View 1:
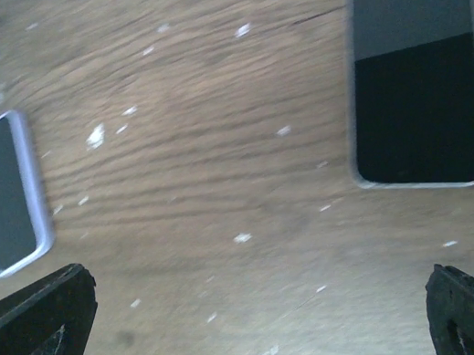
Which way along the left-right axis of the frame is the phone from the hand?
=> left
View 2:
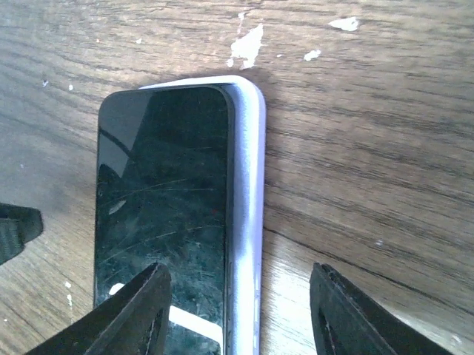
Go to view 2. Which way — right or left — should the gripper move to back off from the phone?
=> right
